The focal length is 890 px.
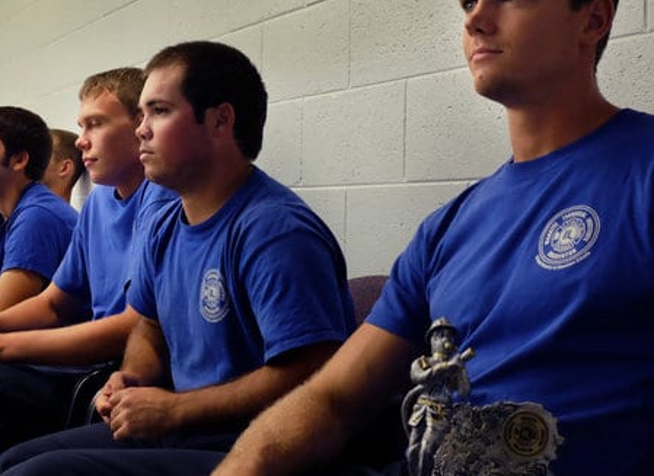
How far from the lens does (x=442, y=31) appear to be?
6.23 ft

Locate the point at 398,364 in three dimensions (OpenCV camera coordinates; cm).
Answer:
(10, 18, 129)

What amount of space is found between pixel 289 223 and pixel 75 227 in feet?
4.33

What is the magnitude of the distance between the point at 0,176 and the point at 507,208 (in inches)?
91.1

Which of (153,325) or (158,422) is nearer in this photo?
(158,422)

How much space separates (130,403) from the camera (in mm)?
1599

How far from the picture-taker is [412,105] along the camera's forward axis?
6.47ft

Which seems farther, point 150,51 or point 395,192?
point 150,51

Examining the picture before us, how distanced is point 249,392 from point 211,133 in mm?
596

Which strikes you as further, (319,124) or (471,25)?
(319,124)

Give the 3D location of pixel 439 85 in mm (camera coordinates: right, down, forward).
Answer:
(240, -327, 1902)

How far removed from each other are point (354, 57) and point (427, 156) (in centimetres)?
37

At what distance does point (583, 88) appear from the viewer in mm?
1231

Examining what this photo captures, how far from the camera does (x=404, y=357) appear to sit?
50.9 inches

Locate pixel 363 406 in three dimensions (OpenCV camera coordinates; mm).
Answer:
(52, 242, 1283)

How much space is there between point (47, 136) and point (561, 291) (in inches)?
98.8

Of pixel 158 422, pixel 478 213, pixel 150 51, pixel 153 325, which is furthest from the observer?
pixel 150 51

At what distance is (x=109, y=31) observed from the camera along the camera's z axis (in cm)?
344

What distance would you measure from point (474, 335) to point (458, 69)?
0.85 meters

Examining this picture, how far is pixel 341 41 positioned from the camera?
2195 millimetres

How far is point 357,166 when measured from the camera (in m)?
2.15

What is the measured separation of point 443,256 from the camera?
128cm

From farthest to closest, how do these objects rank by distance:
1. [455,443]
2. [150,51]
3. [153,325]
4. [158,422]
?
[150,51], [153,325], [158,422], [455,443]
